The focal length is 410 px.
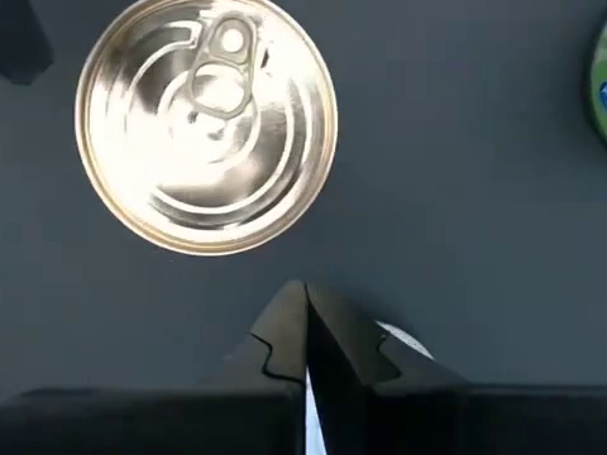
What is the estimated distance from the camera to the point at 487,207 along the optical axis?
7.37 inches

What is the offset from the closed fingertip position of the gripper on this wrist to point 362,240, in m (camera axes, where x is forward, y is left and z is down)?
(0.079, -0.026, -0.013)

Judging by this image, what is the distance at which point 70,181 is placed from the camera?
0.594ft

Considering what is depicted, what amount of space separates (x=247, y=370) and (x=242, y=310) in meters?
0.13

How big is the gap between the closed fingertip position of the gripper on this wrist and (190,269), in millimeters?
96

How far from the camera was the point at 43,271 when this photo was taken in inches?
7.40

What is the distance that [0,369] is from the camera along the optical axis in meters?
0.20

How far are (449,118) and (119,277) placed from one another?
166 mm

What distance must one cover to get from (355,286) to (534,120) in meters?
0.10

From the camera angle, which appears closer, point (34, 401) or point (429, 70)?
point (34, 401)

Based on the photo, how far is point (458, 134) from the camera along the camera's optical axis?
7.15 inches

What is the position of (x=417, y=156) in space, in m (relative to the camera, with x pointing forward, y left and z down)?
(0.183, -0.049, -0.031)

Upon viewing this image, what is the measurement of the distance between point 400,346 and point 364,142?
12.3cm

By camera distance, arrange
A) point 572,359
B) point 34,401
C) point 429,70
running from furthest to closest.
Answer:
point 572,359, point 429,70, point 34,401

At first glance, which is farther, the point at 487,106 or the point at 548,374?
the point at 548,374

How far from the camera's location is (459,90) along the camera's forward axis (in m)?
0.18

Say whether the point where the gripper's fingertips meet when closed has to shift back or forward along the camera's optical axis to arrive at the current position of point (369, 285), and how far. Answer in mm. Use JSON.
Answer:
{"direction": "forward", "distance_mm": 83}

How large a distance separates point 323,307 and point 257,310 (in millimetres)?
108

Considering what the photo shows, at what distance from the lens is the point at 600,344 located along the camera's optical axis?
0.20 m

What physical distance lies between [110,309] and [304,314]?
0.467ft

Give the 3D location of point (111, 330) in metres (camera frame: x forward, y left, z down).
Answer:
(0.194, 0.094, 0.051)

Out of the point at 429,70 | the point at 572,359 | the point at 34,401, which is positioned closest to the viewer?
the point at 34,401

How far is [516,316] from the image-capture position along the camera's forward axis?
0.642ft

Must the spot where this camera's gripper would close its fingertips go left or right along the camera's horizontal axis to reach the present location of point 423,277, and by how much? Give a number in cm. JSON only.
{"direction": "right", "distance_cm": 5.3}

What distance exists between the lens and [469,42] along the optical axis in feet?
0.58

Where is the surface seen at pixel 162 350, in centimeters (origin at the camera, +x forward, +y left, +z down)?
(19.6, 7.0, 6.1)
